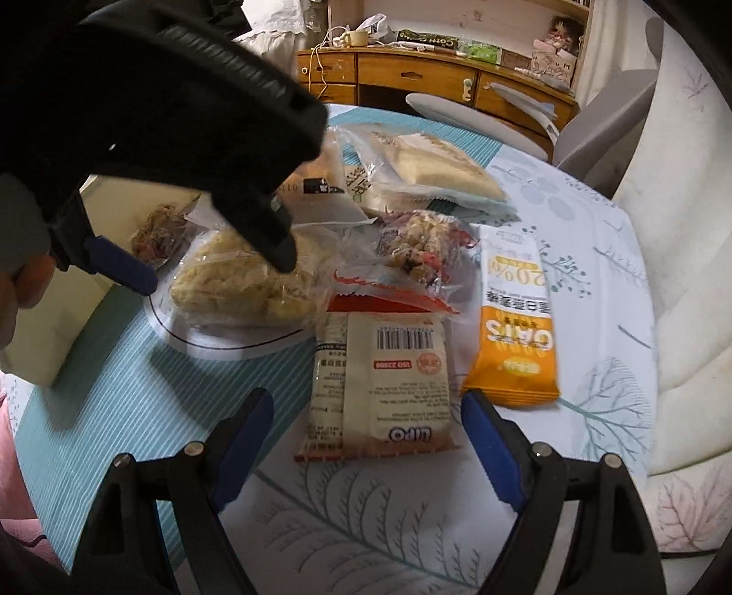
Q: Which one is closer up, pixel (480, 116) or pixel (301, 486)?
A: pixel (301, 486)
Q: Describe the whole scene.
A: A black gripper with blue pads is held over a table covered with a blue and white leaf-patterned cloth. Several wrapped packets lie on the table, and a pale box stands at the left. Behind the table are a grey chair and a wooden desk with various things on top.
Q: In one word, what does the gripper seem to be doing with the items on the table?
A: Sorting
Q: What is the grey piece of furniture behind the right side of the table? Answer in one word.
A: Chair
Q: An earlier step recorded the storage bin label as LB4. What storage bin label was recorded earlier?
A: The recorded storage bin label was LB4.
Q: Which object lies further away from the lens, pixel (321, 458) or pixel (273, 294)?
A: pixel (273, 294)
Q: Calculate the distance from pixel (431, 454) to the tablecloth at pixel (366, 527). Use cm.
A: about 4.5 centimetres
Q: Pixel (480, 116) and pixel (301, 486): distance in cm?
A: about 46.6 centimetres
